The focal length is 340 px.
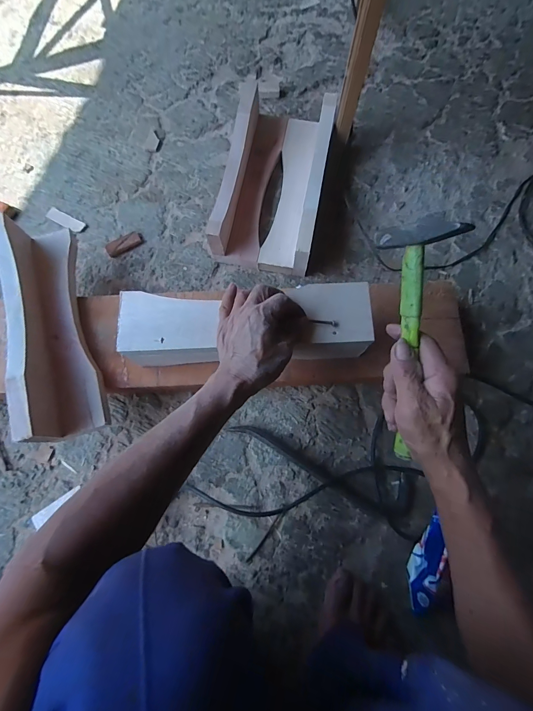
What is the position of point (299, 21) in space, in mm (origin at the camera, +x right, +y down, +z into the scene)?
(75, -764, 772)

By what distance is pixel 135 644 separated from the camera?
0.568ft

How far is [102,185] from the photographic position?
666 millimetres

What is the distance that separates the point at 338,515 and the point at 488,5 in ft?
3.76

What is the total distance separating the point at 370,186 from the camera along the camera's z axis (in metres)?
0.66

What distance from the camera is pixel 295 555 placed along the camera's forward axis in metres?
0.51

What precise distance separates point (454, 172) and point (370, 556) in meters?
0.72

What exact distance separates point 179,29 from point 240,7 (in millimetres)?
151

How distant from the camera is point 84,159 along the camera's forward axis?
0.68 metres

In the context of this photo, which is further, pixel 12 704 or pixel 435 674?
pixel 435 674

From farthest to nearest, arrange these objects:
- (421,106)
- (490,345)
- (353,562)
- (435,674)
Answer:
(421,106)
(490,345)
(353,562)
(435,674)

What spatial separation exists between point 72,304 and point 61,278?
42 millimetres

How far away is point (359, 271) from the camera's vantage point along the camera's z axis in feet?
2.04

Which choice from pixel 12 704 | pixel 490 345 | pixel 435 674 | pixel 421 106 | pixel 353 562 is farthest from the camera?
pixel 421 106

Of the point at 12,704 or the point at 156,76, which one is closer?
the point at 12,704

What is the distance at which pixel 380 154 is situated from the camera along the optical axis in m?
0.68

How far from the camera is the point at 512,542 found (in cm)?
51.4

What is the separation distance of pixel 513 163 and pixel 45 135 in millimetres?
953

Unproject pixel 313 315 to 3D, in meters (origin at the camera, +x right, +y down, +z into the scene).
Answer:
(0.061, -0.052, 0.439)

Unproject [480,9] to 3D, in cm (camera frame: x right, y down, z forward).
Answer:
(48.7, -78.6, 76.6)

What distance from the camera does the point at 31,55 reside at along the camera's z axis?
0.75 m

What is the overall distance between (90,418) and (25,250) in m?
0.28

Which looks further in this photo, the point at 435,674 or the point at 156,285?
the point at 156,285
